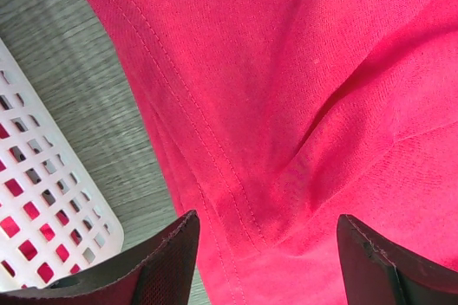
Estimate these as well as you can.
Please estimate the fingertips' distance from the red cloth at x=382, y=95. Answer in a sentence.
From the fingertips, the distance to the red cloth at x=382, y=95 comes to 0.073 m.
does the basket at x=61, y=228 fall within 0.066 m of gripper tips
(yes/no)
No.
